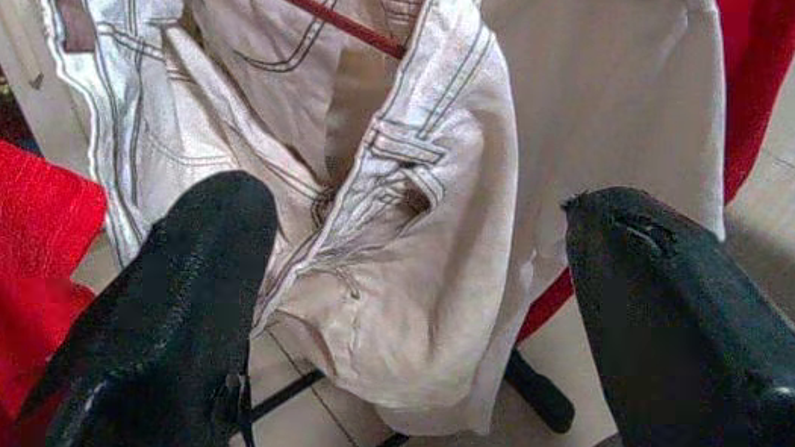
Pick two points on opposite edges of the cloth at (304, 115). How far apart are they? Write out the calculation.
Actual span ~ 36.5 cm
Edge pixels: (77, 84), (720, 174)
Span in the image = sqrt((720 - 77)**2 + (174 - 84)**2) = 649 px
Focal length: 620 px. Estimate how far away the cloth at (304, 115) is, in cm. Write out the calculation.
Distance = focal length * actual span / span in the image = 620 * 36.5 / 649 = 34.9 cm
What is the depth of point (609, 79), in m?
0.364
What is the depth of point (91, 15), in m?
0.371
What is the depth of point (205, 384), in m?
0.073
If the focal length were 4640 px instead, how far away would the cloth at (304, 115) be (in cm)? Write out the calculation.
Distance = focal length * actual span / span in the image = 4640 * 36.5 / 649 = 261.0 cm
